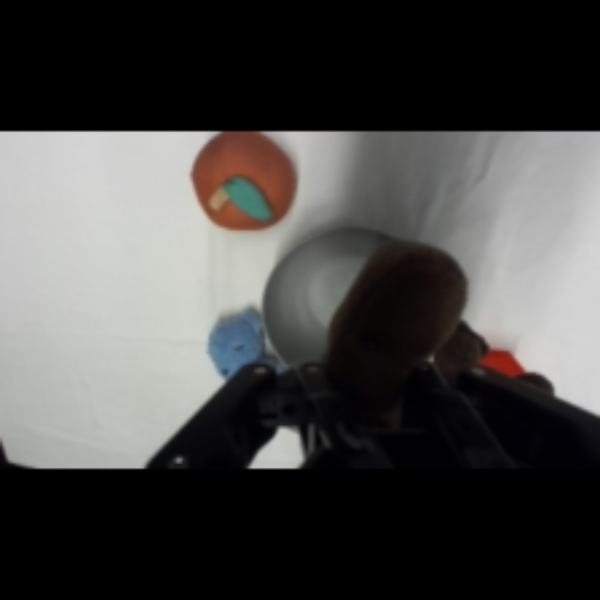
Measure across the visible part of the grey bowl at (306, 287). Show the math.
Physical size ≈ 15.0 cm
Edges: (276, 350), (348, 227)
Size in pixels = √((348 − 276)² + (350 − 227)²) = 143 px
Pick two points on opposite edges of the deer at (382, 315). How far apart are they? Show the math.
Physical size ≈ 3.5 cm
Edges: (349, 293), (434, 350)
Size in pixels = √((434 − 349)² + (350 − 293)²) = 102 px
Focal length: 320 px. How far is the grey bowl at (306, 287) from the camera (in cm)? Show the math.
Distance = focal length × physical size / size in pixels = 320 × 15.0 / 143 = 33.6 cm
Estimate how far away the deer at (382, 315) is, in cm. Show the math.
Distance = focal length × physical size / size in pixels = 320 × 3.5 / 102 = 11.0 cm
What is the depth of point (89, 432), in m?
0.518
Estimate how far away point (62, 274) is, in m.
0.425
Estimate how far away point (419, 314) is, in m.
0.104
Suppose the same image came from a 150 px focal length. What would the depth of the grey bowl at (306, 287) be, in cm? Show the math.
Distance = focal length × physical size / size in pixels = 150 × 15.0 / 143 = 15.7 cm
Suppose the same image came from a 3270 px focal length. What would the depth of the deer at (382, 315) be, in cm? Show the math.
Distance = focal length × physical size / size in pixels = 3270 × 3.5 / 102 = 112.2 cm
